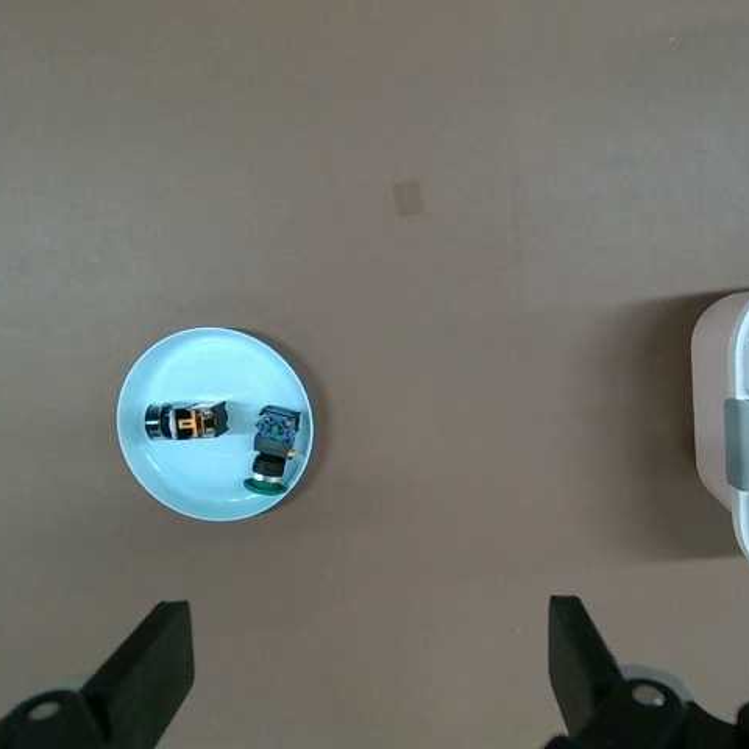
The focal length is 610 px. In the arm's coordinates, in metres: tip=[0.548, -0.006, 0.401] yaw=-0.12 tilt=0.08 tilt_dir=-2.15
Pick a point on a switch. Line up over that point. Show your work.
Switch: at (186, 420)
Where the gripper would land: (416, 378)
Gap right in the picture ≈ -0.207 m
Gap up in the picture ≈ -0.028 m
Picture right, in the arm's axes = (cos(yaw), sin(yaw)) = (cos(-0.12), sin(-0.12)) = (0.993, -0.120)
Picture up, in the arm's axes = (-sin(yaw), cos(yaw)) = (0.120, 0.993)
Move = gap right * picture right + gap up * picture up = -0.207 * (0.993, -0.120) + (-0.028) * (0.120, 0.993) = (-0.209, -0.003) m
New position = tip + move = (0.548, -0.006) + (-0.209, -0.003) = (0.339, -0.009) m
Distance to move = sqrt((-0.209)^2 + (-0.003)^2) = 0.209 m
Lined up to begin with (within 0.02 m)? 0.209 >= 0.02, so no
